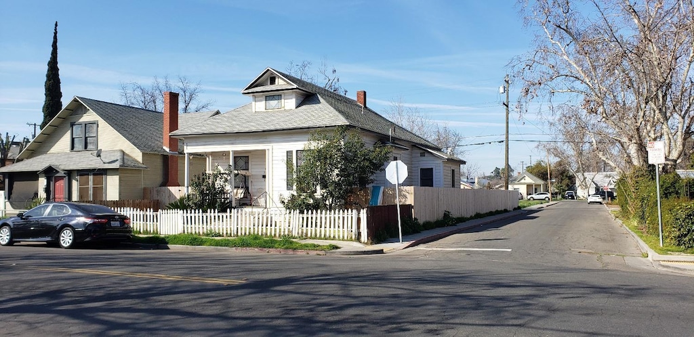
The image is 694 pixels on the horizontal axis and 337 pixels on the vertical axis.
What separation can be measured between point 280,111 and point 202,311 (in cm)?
1978

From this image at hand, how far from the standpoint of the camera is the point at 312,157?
20.0 m

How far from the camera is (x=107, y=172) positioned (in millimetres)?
29531

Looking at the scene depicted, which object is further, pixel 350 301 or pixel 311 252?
pixel 311 252

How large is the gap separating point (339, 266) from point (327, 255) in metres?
3.93

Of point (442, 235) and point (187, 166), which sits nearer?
point (442, 235)

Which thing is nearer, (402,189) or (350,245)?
(350,245)

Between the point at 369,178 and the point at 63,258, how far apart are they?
37.0 feet

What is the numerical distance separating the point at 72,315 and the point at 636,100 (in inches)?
896

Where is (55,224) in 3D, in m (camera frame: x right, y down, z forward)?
(-9.01, 1.73, 17.30)

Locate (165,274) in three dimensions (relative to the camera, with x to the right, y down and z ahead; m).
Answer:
(-3.48, 2.03, 10.68)

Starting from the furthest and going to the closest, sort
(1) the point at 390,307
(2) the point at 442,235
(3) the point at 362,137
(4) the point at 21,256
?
(3) the point at 362,137 > (2) the point at 442,235 > (4) the point at 21,256 > (1) the point at 390,307

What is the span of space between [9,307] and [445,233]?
53.3ft

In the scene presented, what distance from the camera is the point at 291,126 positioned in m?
24.1

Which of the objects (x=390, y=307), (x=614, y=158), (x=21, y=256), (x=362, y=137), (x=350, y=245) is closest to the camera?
(x=390, y=307)

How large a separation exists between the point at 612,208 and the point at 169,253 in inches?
1829

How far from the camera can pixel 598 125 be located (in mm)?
31125

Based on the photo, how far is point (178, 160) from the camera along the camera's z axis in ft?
107

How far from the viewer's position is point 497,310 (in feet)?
24.8

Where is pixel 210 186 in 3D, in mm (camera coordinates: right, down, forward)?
(-5405, 711, 22125)

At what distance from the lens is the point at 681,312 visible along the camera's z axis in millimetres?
7609

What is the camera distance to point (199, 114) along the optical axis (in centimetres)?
3669

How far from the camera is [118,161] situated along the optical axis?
29344mm
